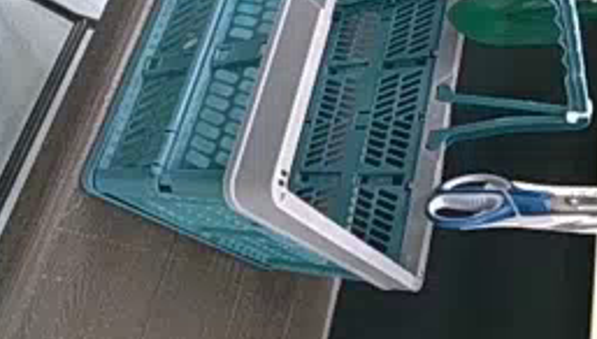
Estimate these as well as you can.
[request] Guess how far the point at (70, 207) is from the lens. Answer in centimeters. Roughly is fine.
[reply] 34
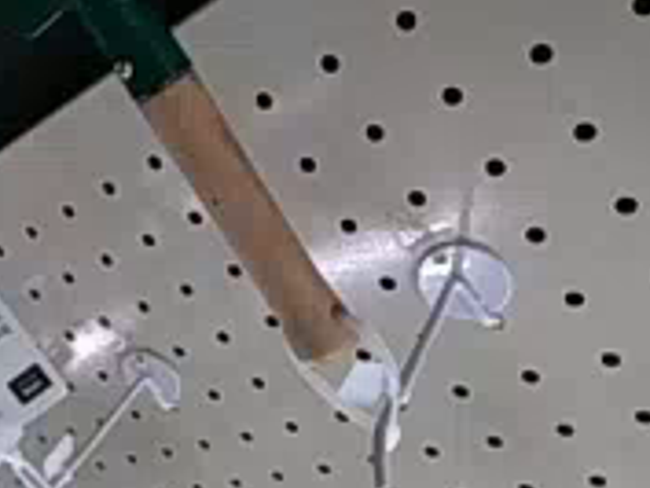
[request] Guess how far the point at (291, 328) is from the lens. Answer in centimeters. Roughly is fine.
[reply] 22
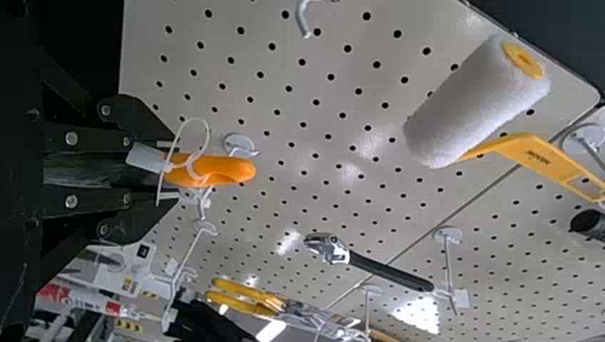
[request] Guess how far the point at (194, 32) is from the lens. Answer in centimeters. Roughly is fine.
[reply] 26
